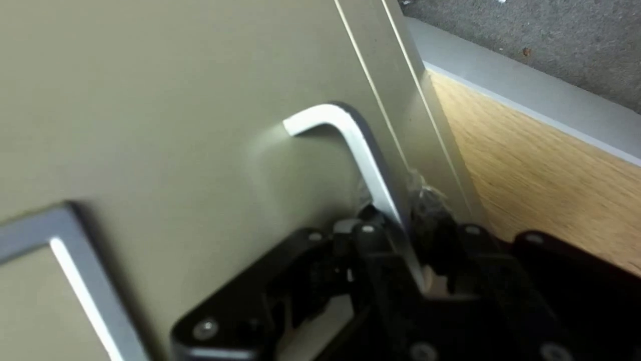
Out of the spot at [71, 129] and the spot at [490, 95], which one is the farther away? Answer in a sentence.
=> As for the spot at [71, 129] and the spot at [490, 95], the farther away is the spot at [490, 95].
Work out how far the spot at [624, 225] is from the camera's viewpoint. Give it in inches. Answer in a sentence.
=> Looking through the camera, the spot at [624, 225] is about 12.1 inches away.
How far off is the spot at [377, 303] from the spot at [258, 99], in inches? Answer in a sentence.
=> The segment joining the spot at [258, 99] and the spot at [377, 303] has a length of 3.8 inches.
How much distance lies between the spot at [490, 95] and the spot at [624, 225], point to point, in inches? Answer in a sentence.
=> As the crow flies, the spot at [490, 95] to the spot at [624, 225] is 6.1 inches.
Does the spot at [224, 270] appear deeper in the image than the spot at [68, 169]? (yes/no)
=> Yes.
